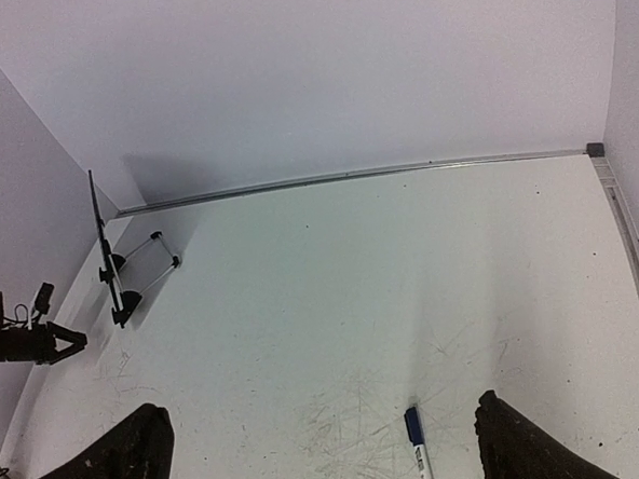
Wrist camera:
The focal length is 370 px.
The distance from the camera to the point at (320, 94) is 56 cm.
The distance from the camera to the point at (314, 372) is 43 cm.
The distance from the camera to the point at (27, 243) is 71 cm.
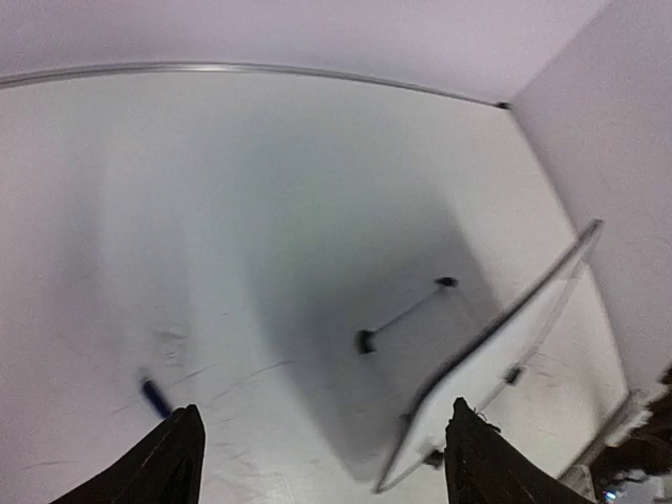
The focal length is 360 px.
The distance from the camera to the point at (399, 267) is 42 cm.
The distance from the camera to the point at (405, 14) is 48 cm.
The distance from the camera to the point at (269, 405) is 30 cm.
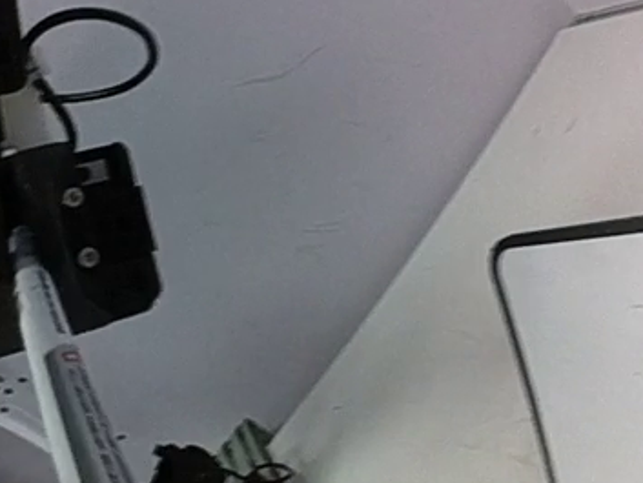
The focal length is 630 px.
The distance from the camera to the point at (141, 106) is 71 cm.
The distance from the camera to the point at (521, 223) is 65 cm.
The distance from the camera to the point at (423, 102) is 82 cm.
